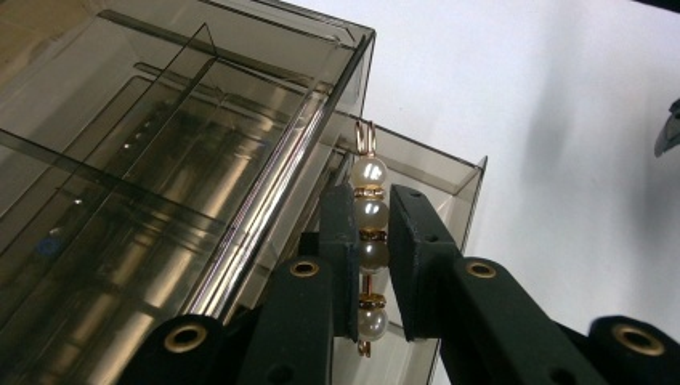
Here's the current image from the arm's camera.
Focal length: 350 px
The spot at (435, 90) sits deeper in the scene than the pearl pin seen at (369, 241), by 15 cm.
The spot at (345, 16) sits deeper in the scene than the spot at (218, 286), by 20 cm.
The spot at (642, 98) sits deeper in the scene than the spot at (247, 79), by 10 cm.
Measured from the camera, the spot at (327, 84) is 11 cm away.
